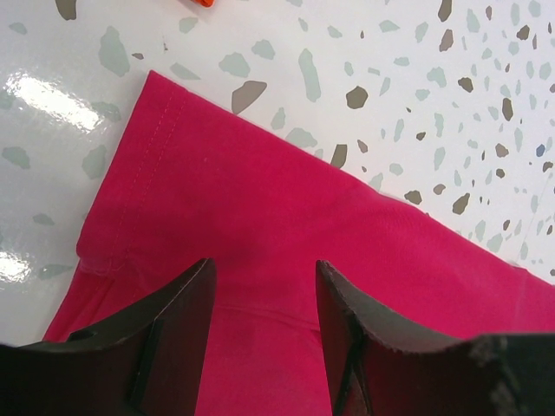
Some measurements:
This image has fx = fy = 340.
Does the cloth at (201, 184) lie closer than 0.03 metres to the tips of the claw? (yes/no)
No.
